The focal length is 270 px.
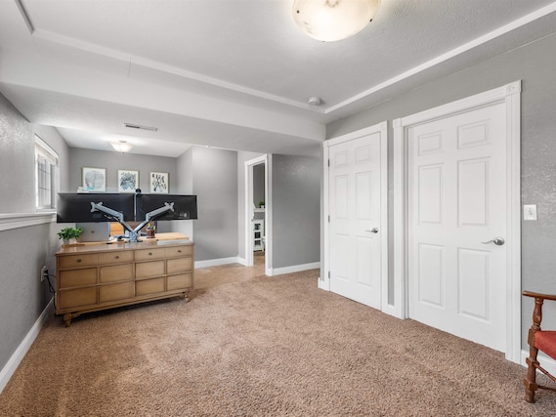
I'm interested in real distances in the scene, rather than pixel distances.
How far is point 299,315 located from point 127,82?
2.71m

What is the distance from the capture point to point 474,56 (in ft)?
6.80

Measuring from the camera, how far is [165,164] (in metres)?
5.96

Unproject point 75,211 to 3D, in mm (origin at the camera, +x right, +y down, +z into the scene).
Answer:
(-2186, 32, 2936)

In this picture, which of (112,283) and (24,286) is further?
(112,283)

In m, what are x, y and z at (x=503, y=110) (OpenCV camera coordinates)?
(1.67, -0.72, 2.05)

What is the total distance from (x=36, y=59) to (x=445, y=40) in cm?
295

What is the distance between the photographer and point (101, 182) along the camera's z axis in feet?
17.5

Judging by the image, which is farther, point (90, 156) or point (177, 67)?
point (90, 156)

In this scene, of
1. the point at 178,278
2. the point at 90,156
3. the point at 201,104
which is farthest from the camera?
the point at 90,156

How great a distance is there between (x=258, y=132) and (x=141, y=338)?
2.35 m

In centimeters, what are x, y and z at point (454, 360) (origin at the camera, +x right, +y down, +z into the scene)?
(128, 110, 200)

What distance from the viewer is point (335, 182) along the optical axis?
349 centimetres

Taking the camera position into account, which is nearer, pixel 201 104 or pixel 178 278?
pixel 201 104

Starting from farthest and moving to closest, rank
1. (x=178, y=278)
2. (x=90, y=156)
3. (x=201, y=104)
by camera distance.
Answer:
(x=90, y=156) > (x=178, y=278) > (x=201, y=104)

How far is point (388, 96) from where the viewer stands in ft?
9.11

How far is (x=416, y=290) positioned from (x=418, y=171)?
1.15m

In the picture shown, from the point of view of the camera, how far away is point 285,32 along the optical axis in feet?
5.97

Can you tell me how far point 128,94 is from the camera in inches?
91.9

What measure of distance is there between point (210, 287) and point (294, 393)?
2.45 meters

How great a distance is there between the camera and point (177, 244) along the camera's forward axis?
3.22m

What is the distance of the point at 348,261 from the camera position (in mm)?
3361

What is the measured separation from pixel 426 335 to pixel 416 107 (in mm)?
2057
